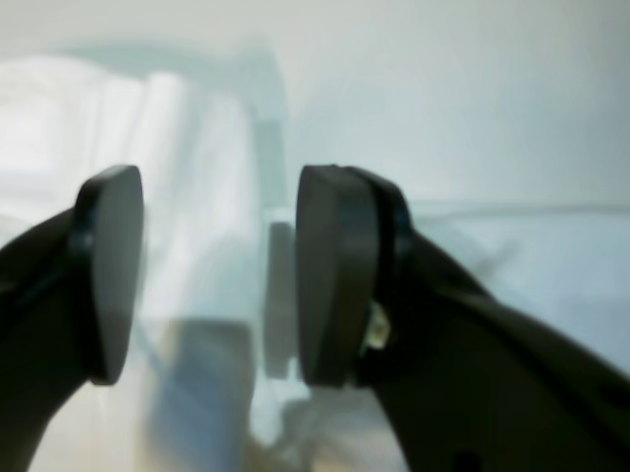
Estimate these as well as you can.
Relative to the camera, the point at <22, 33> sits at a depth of 17.3 cm.
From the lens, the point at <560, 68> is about 16.9 cm away.
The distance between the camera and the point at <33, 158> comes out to 16.6 cm.
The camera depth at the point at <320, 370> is 9.7 cm.
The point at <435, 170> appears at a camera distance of 16.7 cm.
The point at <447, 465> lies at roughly 8.2 cm from the camera.
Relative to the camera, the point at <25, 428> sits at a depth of 7.5 cm.
